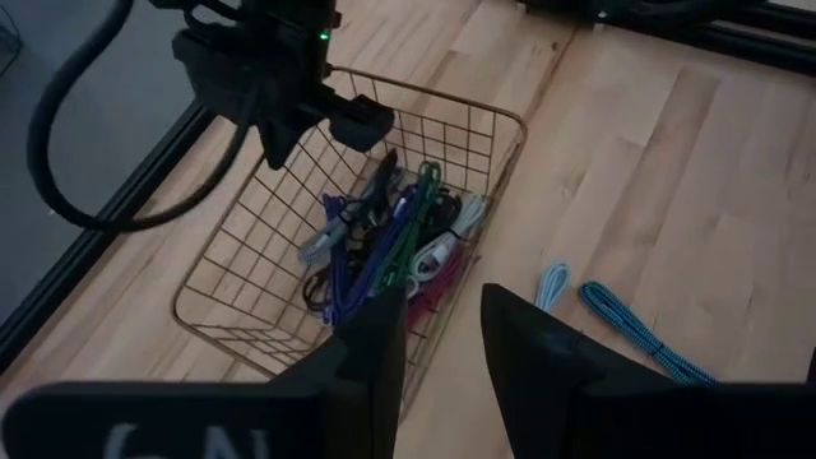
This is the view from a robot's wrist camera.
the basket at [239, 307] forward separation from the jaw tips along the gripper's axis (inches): 12.2
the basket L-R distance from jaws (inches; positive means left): +8.1
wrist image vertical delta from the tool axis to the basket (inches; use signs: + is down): +7.2
